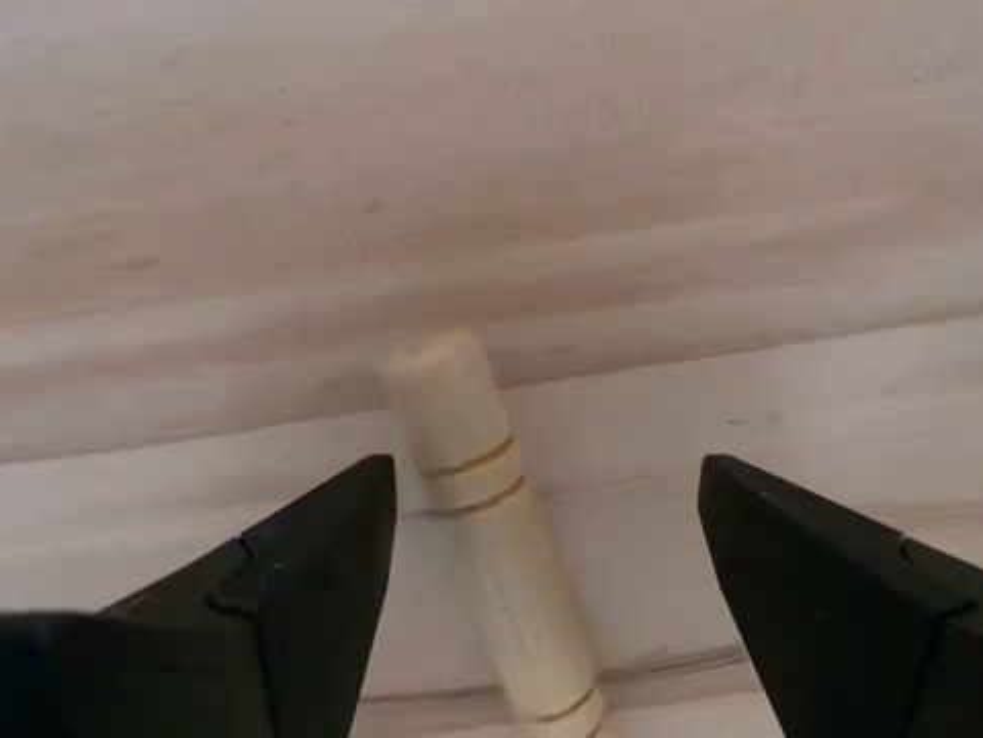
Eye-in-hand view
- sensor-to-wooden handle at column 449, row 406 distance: 109 mm.
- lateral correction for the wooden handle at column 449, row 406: Left.
